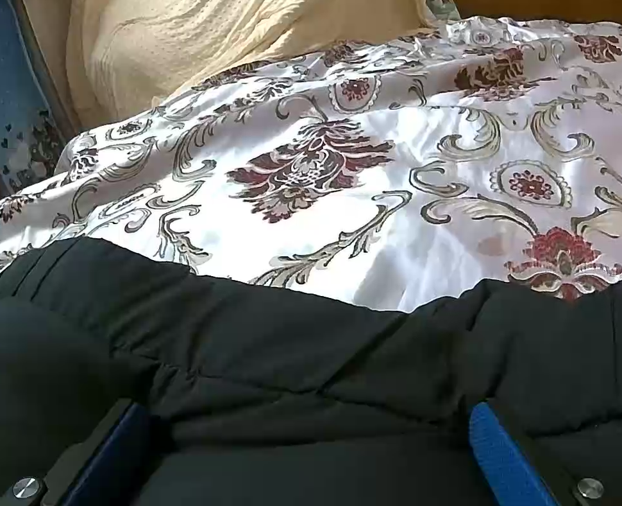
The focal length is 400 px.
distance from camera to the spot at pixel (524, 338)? 12.9 cm
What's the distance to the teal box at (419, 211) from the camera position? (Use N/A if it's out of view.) N/A
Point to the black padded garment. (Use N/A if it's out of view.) (322, 502)
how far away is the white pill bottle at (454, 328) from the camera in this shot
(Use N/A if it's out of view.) N/A
